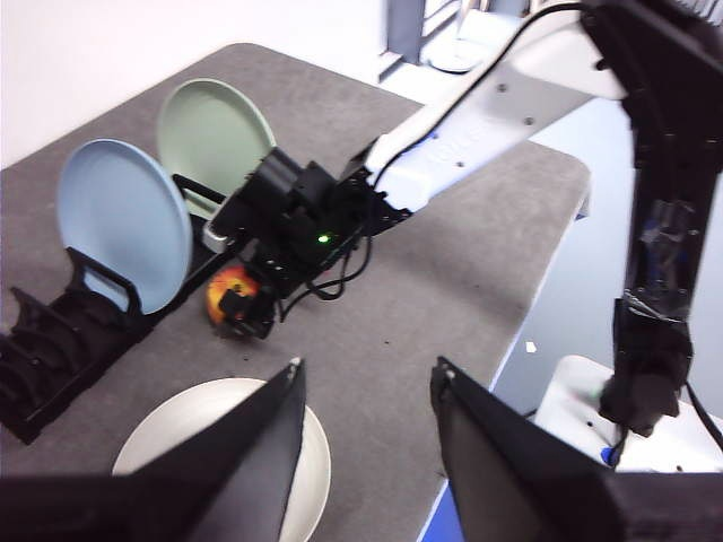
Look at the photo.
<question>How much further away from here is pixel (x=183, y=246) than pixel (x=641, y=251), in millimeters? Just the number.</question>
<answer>123</answer>
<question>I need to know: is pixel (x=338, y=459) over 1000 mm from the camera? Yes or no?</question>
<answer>no</answer>
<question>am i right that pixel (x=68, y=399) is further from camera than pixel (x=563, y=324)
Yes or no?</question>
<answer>no</answer>
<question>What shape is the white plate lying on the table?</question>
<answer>The white plate is round.</answer>
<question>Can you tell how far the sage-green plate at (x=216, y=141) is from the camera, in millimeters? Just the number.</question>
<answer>691</answer>
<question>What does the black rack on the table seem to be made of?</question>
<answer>The black rack seems to be made of plastic.</answer>
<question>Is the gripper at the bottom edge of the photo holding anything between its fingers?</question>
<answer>No, its two black fingers are open with nothing held between them.</answer>
